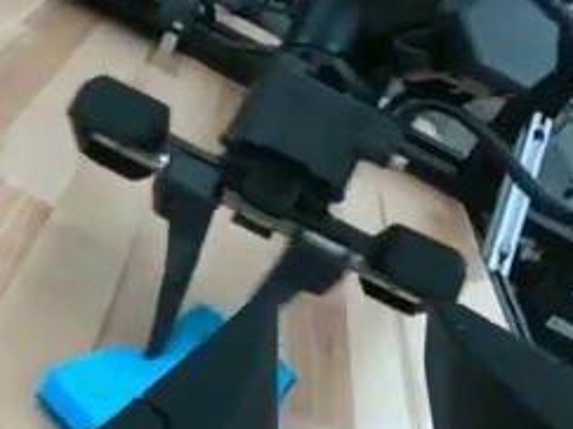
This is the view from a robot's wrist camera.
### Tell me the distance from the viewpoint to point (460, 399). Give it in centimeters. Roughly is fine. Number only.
9

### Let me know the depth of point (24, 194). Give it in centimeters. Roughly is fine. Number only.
38

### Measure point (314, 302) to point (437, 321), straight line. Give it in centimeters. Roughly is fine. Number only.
34

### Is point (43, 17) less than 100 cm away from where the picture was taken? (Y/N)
Y

